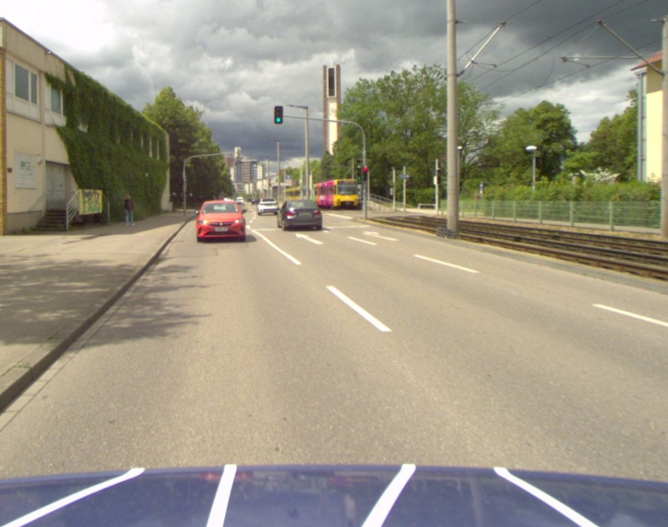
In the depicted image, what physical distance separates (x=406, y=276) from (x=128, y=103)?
3047 cm

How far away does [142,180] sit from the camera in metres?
38.3

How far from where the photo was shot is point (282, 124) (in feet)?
97.6

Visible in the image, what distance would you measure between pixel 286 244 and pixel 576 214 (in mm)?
13490

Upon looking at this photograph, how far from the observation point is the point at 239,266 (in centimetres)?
1226

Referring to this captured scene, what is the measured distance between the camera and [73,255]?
44.2 ft

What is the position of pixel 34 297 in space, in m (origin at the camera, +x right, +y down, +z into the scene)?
(-4.82, 0.58, 7.76)

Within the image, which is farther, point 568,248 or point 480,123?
point 480,123

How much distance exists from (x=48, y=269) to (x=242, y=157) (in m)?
37.8

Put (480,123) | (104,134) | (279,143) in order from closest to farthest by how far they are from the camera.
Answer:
(104,134) < (480,123) < (279,143)

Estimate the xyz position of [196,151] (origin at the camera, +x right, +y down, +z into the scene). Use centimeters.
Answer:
(-1538, -1227, 5521)

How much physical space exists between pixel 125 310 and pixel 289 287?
308cm

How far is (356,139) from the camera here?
70230 mm

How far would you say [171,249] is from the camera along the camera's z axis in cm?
1638

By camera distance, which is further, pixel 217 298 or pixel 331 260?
pixel 331 260

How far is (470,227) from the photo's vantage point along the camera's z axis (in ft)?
90.0

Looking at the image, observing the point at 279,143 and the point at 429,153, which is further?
the point at 279,143

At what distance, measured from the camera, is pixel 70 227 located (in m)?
20.9

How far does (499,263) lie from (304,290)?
5.32 metres

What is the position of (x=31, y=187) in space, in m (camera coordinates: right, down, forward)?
(-12.80, -3.12, 19.99)

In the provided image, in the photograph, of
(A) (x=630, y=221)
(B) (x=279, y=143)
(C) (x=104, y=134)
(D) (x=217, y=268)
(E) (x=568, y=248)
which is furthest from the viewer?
(B) (x=279, y=143)

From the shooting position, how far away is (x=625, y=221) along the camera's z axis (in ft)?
82.5

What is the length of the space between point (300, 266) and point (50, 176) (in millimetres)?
16878
